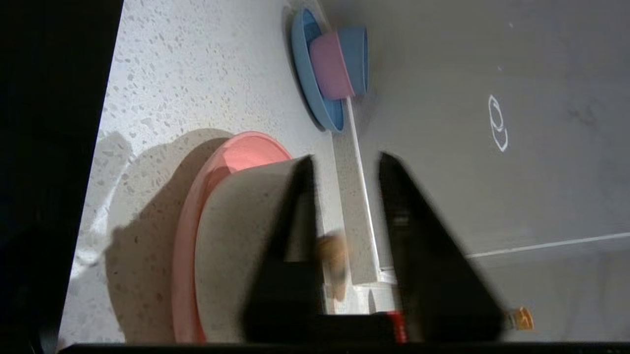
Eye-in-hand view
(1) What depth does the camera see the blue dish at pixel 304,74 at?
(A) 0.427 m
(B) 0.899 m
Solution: (A)
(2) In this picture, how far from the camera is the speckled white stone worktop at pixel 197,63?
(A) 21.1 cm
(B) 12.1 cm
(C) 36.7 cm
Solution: (A)
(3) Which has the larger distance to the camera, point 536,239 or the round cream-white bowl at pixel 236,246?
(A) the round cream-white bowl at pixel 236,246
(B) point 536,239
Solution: (B)
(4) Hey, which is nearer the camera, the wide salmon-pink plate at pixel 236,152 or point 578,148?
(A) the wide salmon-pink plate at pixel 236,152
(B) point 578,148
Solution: (A)
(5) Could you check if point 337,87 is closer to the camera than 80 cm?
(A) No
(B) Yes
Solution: (B)
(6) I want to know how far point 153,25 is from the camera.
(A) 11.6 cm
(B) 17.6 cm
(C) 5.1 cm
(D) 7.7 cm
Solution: (B)
